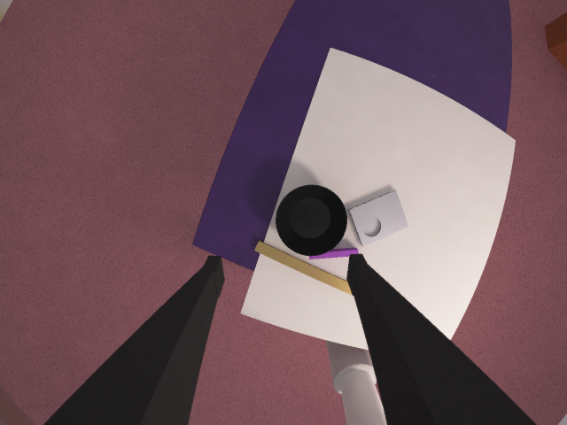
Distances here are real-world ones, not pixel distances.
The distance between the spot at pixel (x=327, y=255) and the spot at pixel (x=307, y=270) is 4 cm.
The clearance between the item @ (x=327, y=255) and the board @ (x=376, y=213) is 1 cm.
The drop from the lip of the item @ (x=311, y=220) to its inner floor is 4 cm.
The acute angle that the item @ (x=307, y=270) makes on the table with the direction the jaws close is 26 degrees.
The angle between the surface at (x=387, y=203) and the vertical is 90 degrees.
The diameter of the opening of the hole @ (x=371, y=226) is 3 cm.
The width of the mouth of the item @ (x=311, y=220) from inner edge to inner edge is 10 cm.
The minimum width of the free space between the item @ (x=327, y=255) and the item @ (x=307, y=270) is 1 cm.
